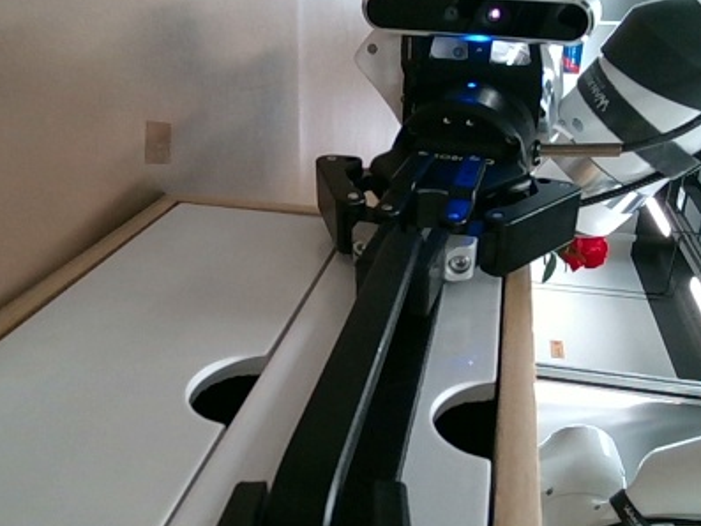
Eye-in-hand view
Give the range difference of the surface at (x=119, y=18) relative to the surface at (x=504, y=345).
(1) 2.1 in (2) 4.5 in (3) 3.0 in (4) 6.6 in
3
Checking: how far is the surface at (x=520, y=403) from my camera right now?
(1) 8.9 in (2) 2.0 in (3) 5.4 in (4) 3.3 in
1
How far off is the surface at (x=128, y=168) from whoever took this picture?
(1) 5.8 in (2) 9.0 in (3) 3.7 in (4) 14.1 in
4
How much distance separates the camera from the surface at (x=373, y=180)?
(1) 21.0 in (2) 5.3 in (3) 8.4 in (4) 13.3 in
4
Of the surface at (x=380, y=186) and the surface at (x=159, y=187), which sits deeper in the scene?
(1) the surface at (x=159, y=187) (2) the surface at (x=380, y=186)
1
